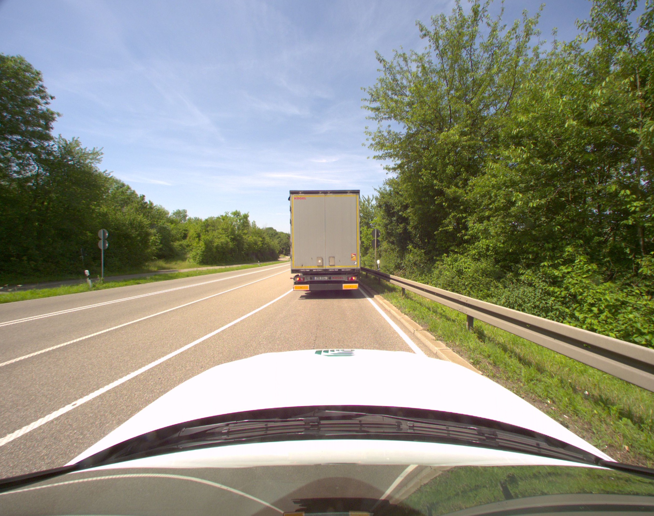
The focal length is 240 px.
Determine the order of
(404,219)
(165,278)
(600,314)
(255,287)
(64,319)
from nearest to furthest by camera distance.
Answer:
1. (600,314)
2. (64,319)
3. (255,287)
4. (404,219)
5. (165,278)

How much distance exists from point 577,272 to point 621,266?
2.98 feet

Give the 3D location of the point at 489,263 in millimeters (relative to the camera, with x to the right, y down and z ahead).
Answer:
(4913, 214, 7630)

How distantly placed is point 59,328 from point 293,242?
6168 mm

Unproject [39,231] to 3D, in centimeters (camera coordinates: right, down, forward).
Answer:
(-2318, -195, 1943)

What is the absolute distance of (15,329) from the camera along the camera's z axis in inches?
214

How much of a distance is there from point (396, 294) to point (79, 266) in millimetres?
25535

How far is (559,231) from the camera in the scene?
19.9 ft

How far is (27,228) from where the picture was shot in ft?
57.2

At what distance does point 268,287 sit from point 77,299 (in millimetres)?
7348

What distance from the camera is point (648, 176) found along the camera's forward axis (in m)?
4.41

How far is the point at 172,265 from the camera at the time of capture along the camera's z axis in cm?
3892

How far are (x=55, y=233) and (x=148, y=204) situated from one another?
91.4 feet

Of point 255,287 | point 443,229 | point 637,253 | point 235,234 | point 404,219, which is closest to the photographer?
point 637,253

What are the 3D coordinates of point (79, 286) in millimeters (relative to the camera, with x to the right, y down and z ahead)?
(-15028, 1778, 14581)

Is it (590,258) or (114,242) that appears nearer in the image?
(590,258)

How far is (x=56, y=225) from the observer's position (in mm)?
18610

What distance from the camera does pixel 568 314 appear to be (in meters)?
5.01

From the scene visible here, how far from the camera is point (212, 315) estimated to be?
6.57 m

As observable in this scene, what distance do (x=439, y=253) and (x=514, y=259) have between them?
6.89 m

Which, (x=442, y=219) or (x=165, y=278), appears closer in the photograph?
(x=442, y=219)

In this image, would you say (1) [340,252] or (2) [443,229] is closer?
(1) [340,252]

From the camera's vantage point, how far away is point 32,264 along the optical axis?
16.8 metres
